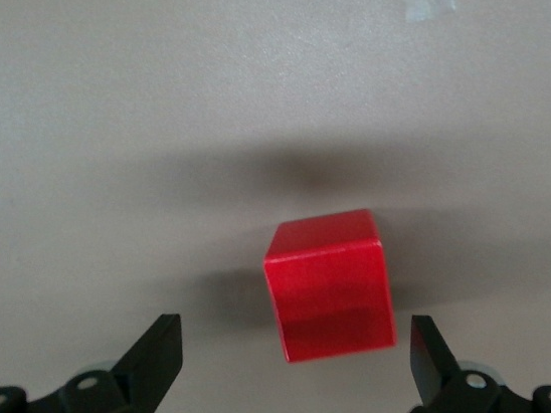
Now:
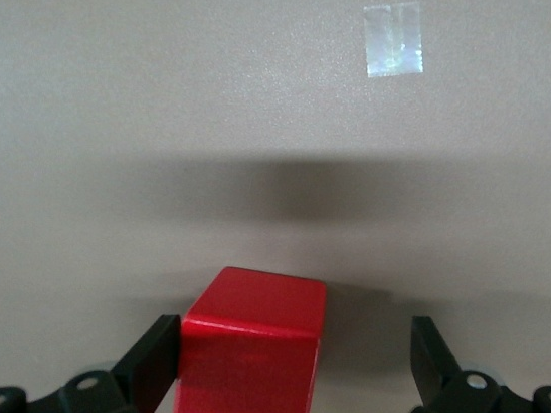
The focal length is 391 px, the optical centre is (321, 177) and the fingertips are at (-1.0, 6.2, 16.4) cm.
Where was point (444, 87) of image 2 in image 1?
[476, 22]
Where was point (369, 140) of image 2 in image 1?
[415, 79]
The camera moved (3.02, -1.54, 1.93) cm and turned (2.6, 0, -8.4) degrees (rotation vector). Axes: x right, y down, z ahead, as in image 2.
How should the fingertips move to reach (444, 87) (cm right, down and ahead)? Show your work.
Match in image 1: (476, 22)
Lens distortion: small
Corrected for the turn = (476, 22) rotated by (-2.6, 0, 8.4) degrees = (493, 66)
Parallax in x = 493 - 444 = 49 px
Pixels from centre = 493 - 321 = 172 px
Depth = (focal length * move right - pixels from centre * move ahead) / parallax = (391 * 3.02 - 172 * 1.93) / 49 = (1180.82 - 331.96) / 49 = 848.86 / 49 = 17.3 cm
Right of the camera = (x - centre x) * depth / focal length = (444 - 321) * 17.3 / 391 = 5.4 cm
Down from the camera = (y - centre y) * depth / focal length = (87 - 177) * 17.3 / 391 = -4.0 cm
From the fingertips = (right, down, depth) - fingertips = (5.4, -4.0, 17.3) - (-1.0, 6.2, 16.4) = (6.4, -10.2, 0.9) cm
Between the fingers? no
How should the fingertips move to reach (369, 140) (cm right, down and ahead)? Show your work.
Match in image 1: (415, 79)
Lens distortion: small
Corrected for the turn = (415, 79) rotated by (-2.6, 0, 8.4) degrees = (426, 112)
Parallax in x = 426 - 369 = 57 px
Pixels from centre = 426 - 321 = 105 px
Depth = (focal length * move right - pixels from centre * move ahead) / parallax = (391 * 3.02 - 105 * 1.93) / 57 = (1180.82 - 202.65) / 57 = 978.17 / 57 = 17.2 cm
Right of the camera = (x - centre x) * depth / focal length = (369 - 321) * 17.2 / 391 = 2.1 cm
Down from the camera = (y - centre y) * depth / focal length = (140 - 177) * 17.2 / 391 = -1.6 cm
From the fingertips = (right, down, depth) - fingertips = (2.1, -1.6, 17.2) - (-1.0, 6.2, 16.4) = (3.1, -7.8, 0.8) cm
Between the fingers? no
